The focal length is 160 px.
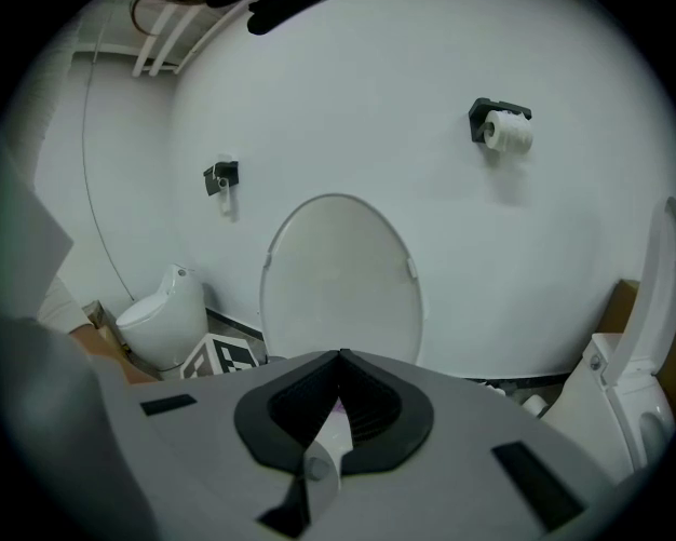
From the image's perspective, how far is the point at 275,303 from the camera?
36.9cm

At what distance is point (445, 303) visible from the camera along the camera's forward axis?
497mm

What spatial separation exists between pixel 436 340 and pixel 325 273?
1.812ft

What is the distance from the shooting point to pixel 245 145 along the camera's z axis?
57.7cm

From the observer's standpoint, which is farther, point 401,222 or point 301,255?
point 401,222

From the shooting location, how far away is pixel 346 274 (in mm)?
283

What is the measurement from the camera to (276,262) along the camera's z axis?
33.3cm

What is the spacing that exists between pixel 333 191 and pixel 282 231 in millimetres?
292

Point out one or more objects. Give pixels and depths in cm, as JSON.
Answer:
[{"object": "upright lid", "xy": [339, 279], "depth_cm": 29.2}]

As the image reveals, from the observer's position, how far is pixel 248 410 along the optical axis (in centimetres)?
4.2

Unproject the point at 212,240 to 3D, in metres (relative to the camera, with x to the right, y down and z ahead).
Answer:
(-0.807, -0.195, 0.891)

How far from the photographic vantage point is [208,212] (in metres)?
0.819

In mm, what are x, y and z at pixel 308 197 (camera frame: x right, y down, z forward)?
(-108, -266, 557)

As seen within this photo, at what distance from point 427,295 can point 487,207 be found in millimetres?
336

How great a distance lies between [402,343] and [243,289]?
945 millimetres

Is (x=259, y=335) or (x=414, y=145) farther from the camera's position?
(x=259, y=335)

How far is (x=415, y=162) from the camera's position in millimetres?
395

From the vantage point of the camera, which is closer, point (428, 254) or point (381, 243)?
point (381, 243)
